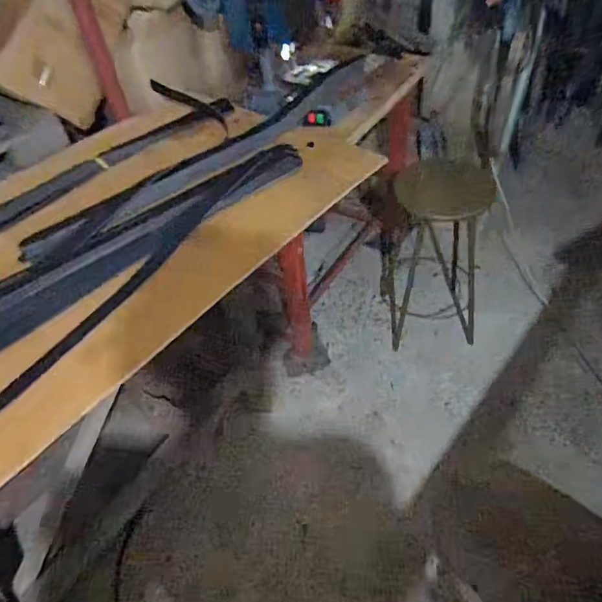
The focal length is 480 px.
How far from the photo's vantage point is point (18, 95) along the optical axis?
1196 mm

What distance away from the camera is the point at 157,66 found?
140.9cm

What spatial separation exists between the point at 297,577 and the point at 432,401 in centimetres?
69.1

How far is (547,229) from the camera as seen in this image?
6.135 feet

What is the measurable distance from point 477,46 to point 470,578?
6.172 ft

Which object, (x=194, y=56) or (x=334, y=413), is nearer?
(x=194, y=56)

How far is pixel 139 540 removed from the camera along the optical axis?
1.346 metres

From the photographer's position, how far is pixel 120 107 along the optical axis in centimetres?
139.8

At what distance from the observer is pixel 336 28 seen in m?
1.933

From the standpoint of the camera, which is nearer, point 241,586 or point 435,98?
point 241,586

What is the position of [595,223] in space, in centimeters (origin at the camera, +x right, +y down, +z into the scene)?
(107.3, -28.2, 175.5)

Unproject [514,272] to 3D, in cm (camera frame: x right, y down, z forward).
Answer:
(84.4, -11.1, 189.8)

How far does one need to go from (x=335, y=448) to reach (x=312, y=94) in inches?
42.83

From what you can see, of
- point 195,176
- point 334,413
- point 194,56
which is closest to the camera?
point 195,176

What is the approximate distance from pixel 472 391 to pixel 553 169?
3.053 ft

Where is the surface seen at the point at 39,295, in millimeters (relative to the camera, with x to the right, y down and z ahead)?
(-513, -11, 943)

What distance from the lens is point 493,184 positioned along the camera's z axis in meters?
1.937

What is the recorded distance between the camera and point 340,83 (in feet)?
4.309

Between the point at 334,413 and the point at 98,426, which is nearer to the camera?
the point at 98,426

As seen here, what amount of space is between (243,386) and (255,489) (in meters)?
0.331

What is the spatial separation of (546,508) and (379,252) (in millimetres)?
1106

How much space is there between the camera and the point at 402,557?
4.309ft

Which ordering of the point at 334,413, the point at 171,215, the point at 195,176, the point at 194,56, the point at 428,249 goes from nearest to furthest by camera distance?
the point at 171,215 < the point at 195,176 < the point at 194,56 < the point at 334,413 < the point at 428,249
